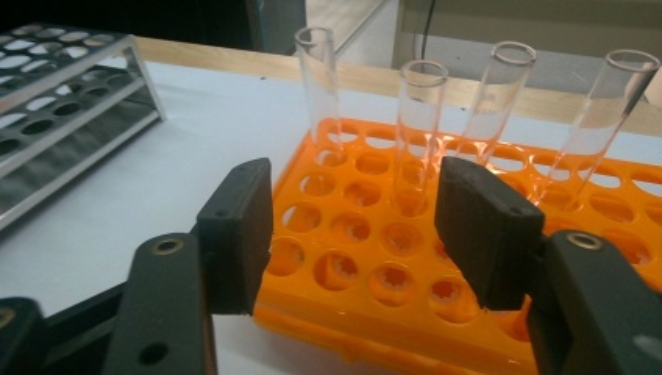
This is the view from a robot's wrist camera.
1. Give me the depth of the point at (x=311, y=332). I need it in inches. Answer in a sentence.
From where the picture was taken, the point at (x=311, y=332) is about 5.5 in away.
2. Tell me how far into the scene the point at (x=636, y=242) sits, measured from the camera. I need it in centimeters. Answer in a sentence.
The camera is separated from the point at (x=636, y=242) by 14.2 cm.
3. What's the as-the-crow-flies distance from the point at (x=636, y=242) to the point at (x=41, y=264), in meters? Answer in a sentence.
The actual distance between the point at (x=636, y=242) and the point at (x=41, y=264) is close to 0.302 m.
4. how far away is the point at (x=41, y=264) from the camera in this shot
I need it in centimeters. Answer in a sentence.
Seen from the camera, the point at (x=41, y=264) lies at a depth of 19.5 cm.
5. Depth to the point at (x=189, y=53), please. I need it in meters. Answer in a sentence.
The depth of the point at (x=189, y=53) is 0.455 m.
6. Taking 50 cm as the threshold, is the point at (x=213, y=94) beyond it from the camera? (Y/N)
N
